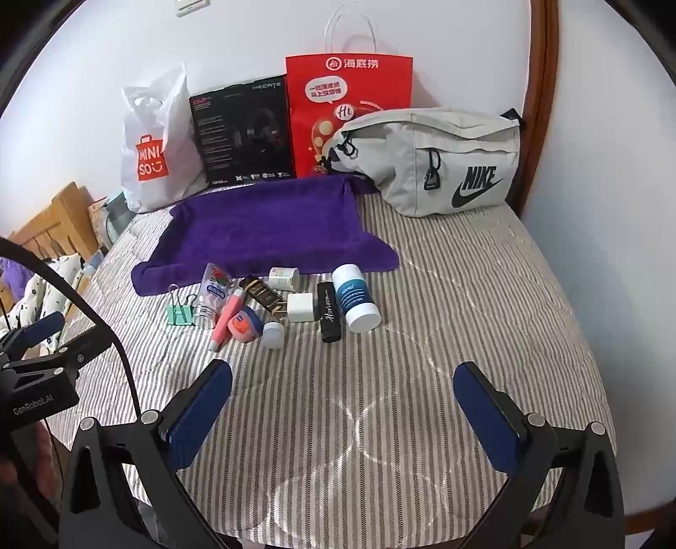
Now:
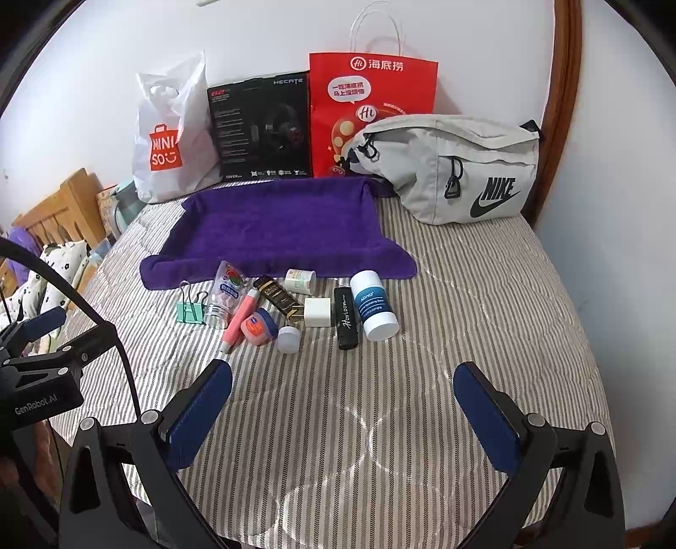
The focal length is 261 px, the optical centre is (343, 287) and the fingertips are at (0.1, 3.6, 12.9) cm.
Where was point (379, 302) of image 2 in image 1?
[360, 293]
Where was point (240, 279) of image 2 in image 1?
[226, 280]
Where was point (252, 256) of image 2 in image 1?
[237, 258]
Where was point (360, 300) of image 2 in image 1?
[341, 293]
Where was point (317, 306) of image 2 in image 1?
[300, 301]
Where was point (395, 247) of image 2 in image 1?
[377, 241]
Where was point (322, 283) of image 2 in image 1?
[305, 279]
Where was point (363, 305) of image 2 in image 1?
[344, 297]
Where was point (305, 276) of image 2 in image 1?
[288, 273]
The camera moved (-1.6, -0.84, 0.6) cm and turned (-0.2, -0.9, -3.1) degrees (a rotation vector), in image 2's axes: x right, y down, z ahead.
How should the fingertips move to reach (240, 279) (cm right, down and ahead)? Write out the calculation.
Match in image 1: (226, 280)
Lens distortion: small
With the camera's turn undone = (226, 280) rotated by (0.2, 0.9, 3.1) degrees = (231, 273)
Parallax in x = 231 - 240 = -9 px, too small to triangulate
Depth by eye ≈ 31.6 cm
Right of the camera ≈ -13.2 cm
Down from the camera ≈ -1.0 cm
Offset = (right, down, depth) - fingertips = (-13.2, -1.0, 31.6) - (0.1, 3.6, 12.9) = (-13.3, -4.6, 18.7) cm
Between the fingers? no
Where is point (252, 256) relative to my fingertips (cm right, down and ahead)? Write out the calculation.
Match in image 1: (237, 258)
Lens distortion: too large to triangulate
Depth by eye ≈ 31.3 cm
Right of the camera ≈ -11.5 cm
Down from the camera ≈ -3.9 cm
Offset = (right, down, depth) - fingertips = (-11.5, -3.9, 31.3) - (0.1, 3.6, 12.9) = (-11.6, -7.5, 18.4) cm
Between the fingers? no
